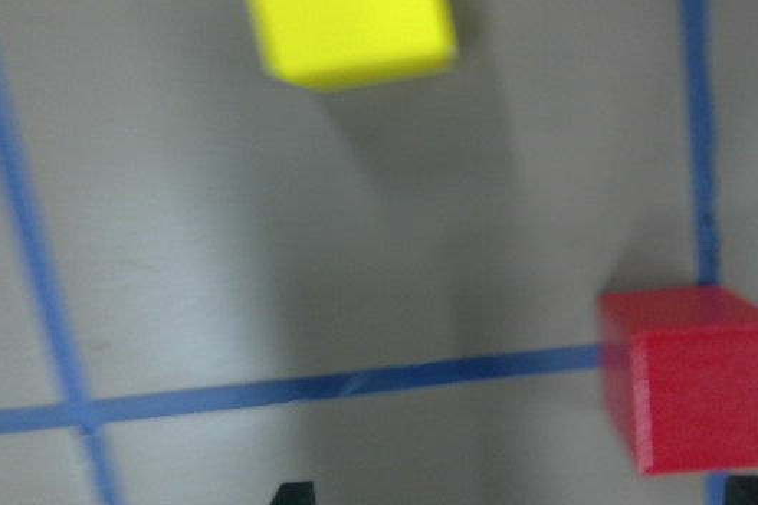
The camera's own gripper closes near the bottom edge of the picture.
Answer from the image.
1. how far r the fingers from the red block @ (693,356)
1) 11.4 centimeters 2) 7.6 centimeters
2
